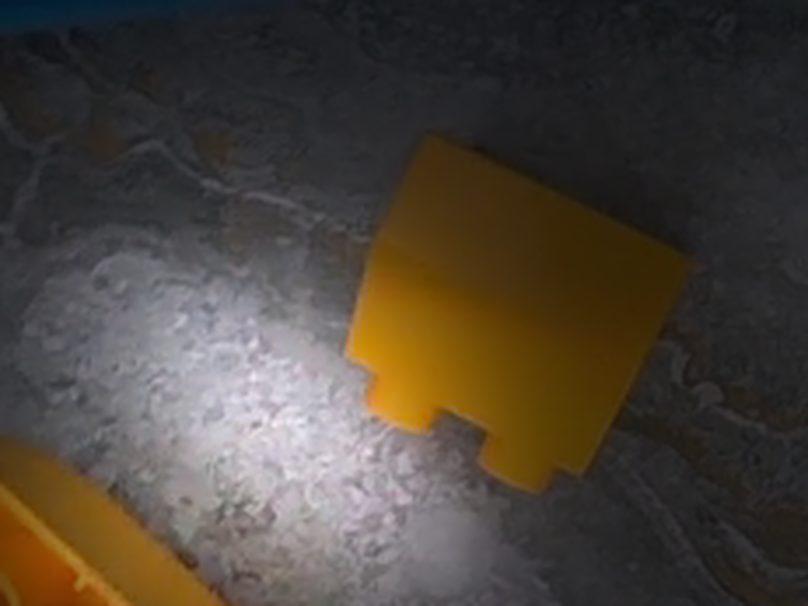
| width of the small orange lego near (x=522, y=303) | 1.2 inches. |
